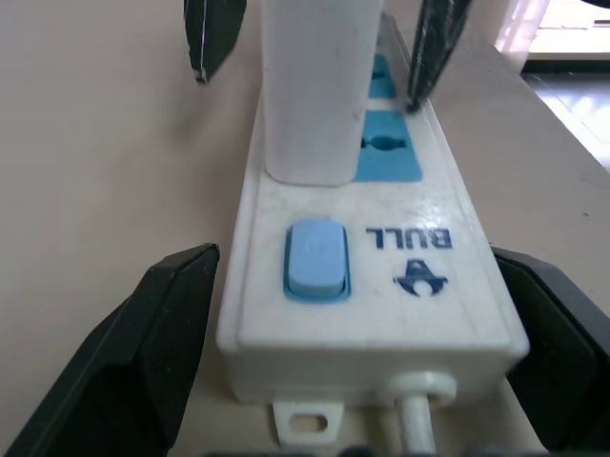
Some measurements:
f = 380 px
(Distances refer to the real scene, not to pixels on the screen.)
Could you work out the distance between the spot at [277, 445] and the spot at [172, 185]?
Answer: roughly 9.5 cm
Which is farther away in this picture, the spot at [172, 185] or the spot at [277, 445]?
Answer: the spot at [172, 185]
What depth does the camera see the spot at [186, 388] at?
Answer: roughly 7.8 cm
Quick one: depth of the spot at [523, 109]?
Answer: roughly 18.1 cm
